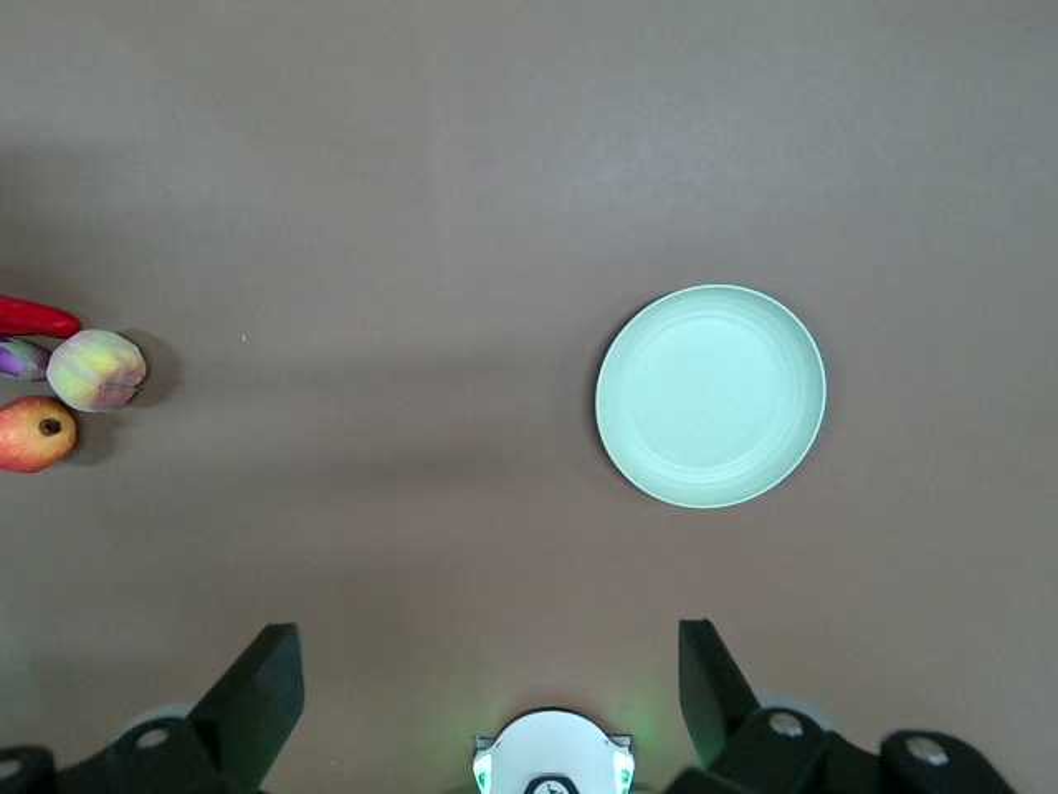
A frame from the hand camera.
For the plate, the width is 22.6cm.
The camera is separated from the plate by 64.3cm.
